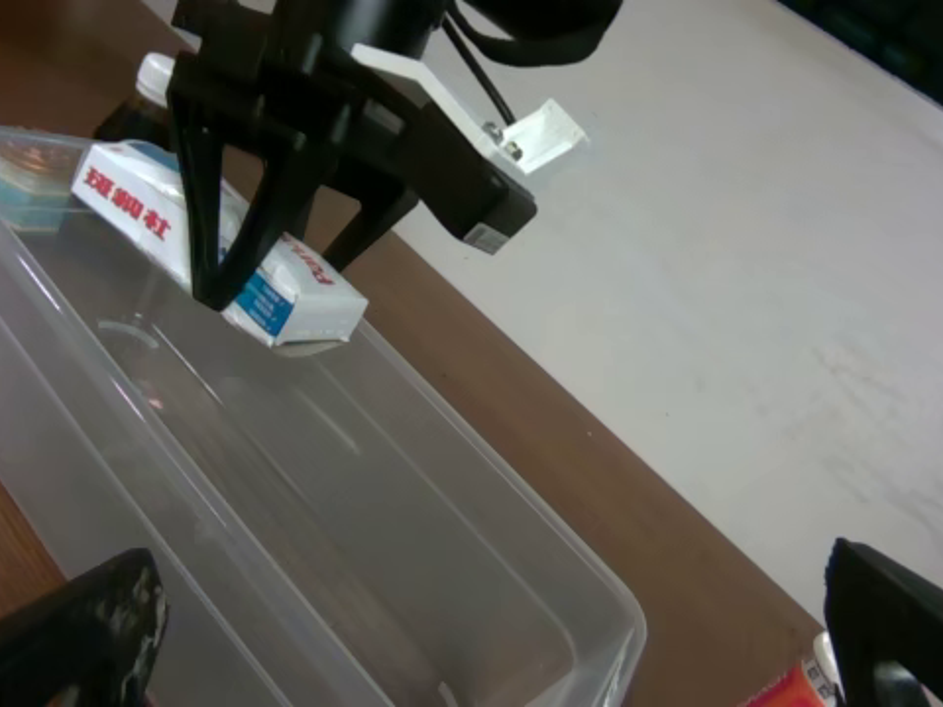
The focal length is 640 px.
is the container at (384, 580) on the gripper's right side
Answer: no
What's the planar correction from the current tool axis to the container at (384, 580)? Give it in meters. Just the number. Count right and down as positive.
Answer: (-0.045, 0.163)
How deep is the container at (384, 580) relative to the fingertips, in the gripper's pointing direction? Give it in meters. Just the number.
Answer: 0.168
